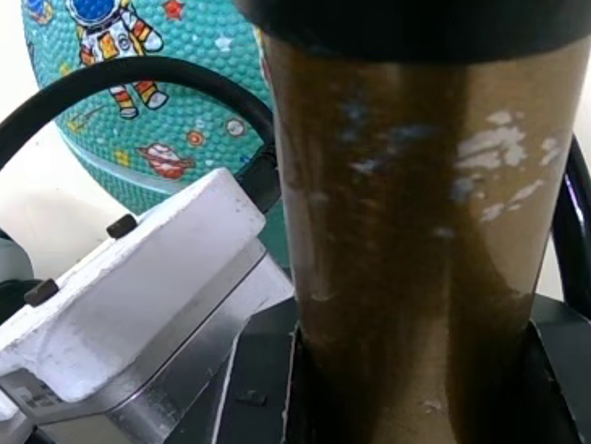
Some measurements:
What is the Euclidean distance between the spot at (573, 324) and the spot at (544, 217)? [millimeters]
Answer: 19
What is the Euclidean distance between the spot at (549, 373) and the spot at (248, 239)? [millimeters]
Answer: 57
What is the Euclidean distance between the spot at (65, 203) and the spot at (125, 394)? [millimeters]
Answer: 180
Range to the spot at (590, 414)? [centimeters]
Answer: 5.8
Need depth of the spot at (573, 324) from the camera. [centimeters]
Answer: 7.1
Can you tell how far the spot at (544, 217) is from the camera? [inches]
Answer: 2.3
